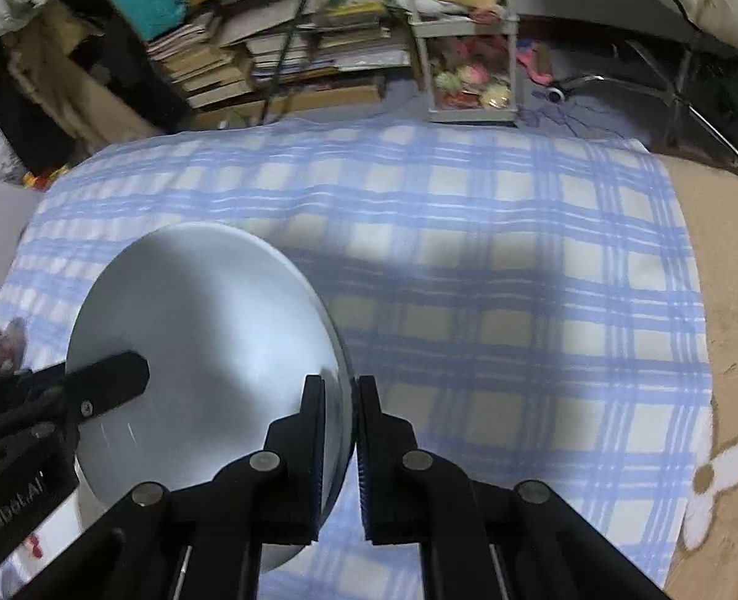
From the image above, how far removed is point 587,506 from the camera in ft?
0.55

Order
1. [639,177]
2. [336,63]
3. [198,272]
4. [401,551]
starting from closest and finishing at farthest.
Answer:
1. [198,272]
2. [401,551]
3. [639,177]
4. [336,63]

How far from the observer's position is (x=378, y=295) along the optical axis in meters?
0.25

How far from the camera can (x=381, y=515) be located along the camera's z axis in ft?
0.22

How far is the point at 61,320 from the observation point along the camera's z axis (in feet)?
1.04

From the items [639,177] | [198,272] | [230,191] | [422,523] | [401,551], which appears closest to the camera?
[422,523]

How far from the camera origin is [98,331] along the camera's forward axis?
120 mm

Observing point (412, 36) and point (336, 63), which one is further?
point (336, 63)

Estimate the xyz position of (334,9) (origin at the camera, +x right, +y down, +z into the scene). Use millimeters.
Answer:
(-65, -672, 693)

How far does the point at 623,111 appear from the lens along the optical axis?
0.71 meters

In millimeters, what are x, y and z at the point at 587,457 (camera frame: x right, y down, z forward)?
(124, 88, 175)

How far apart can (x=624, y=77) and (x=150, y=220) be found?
3.259ft

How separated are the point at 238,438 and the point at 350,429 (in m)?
0.07

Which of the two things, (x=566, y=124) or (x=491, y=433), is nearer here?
(x=491, y=433)

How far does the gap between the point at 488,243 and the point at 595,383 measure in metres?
0.11

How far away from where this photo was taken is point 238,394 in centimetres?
14.3

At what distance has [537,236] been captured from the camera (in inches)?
9.19

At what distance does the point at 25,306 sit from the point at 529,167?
588 millimetres

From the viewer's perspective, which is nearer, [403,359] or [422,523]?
[422,523]

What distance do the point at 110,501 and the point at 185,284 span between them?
0.09m

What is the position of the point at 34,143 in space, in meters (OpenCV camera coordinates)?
(-0.970, -0.456, 0.716)

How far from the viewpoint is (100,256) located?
33.8cm
